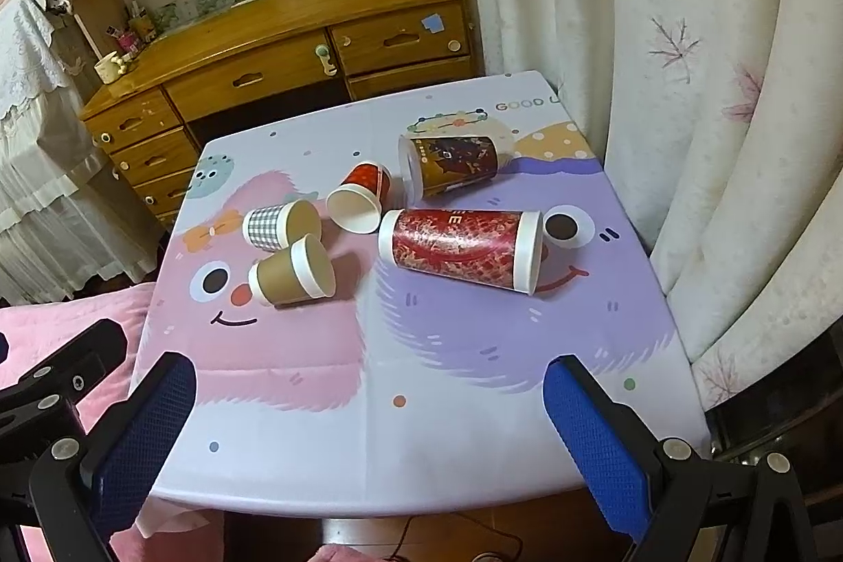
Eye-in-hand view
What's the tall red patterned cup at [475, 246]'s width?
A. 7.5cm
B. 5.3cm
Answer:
A. 7.5cm
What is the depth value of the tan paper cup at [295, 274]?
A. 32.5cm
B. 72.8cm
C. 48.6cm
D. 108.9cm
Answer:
C. 48.6cm
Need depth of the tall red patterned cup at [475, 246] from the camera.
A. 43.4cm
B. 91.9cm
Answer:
A. 43.4cm
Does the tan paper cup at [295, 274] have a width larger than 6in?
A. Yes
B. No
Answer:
B. No
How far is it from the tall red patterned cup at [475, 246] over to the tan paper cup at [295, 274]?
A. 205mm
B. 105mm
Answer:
A. 205mm
